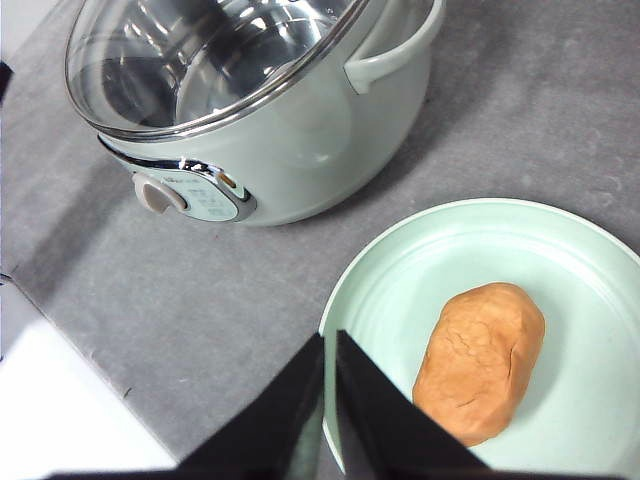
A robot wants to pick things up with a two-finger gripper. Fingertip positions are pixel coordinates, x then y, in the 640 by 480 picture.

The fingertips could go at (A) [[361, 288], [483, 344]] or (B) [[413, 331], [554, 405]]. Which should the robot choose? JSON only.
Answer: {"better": "B", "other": "finger_hits_object"}

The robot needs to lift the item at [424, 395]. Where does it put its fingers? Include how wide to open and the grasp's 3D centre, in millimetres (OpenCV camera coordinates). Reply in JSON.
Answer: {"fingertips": [[419, 333], [552, 388]], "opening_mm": 73, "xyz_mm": [84, 66, 250]}

